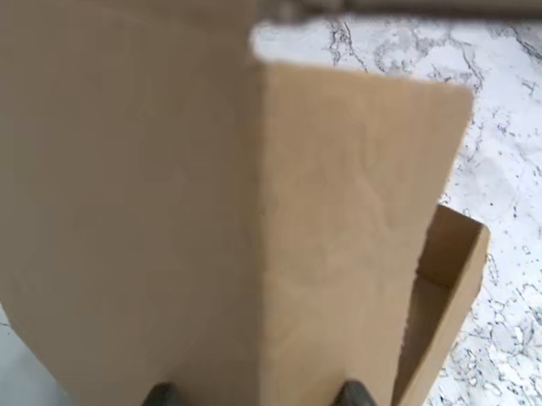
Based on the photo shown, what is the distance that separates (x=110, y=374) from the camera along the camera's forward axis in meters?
0.123

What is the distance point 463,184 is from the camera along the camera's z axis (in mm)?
301

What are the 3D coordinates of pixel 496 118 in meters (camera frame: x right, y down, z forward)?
(0.161, -0.059, 0.335)

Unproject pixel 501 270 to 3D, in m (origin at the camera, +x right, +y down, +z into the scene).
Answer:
(0.124, 0.032, 0.264)

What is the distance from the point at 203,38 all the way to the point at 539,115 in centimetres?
34.9

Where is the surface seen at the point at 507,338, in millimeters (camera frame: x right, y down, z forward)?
(115, 60, 242)

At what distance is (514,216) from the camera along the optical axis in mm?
285

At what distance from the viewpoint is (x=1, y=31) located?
0.244ft

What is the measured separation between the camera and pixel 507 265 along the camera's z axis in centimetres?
26.6

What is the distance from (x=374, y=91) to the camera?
0.206 feet

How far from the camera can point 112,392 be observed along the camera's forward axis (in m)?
0.128

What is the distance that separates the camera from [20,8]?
0.222 feet

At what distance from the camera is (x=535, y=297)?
0.254 meters
